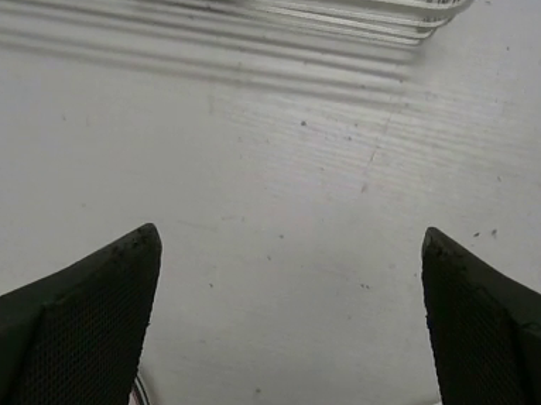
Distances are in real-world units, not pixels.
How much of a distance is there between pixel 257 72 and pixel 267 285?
5.68 inches

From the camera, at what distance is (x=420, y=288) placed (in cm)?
35.8

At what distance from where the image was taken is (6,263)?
1.289 ft

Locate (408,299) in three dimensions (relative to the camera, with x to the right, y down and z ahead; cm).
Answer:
(9.1, 6.4, 35.9)

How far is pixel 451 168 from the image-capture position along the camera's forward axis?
359mm

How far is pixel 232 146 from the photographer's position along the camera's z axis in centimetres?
37.8

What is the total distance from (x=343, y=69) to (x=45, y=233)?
0.761ft

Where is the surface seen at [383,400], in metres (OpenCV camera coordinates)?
(0.074, 0.128, 0.359)

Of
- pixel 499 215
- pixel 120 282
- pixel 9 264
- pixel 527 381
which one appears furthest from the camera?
pixel 9 264

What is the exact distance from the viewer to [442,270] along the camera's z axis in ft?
0.406

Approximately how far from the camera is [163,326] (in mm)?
378

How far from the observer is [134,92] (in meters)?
0.387

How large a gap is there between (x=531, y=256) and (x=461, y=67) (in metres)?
0.134

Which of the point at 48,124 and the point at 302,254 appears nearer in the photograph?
the point at 302,254

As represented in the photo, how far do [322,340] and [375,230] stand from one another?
0.262ft

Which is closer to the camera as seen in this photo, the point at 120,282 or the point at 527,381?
the point at 527,381

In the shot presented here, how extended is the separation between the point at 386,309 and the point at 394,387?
5.0cm

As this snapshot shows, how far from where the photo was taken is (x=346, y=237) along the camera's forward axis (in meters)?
0.366

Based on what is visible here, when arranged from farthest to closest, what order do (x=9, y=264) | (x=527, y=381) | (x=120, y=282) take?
(x=9, y=264)
(x=120, y=282)
(x=527, y=381)

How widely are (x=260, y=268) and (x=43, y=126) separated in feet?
0.594

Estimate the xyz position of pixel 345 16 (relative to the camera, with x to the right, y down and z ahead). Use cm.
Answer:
(5.1, -12.8, 37.1)

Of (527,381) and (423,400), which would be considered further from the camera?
(423,400)

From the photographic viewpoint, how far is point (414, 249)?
360 millimetres
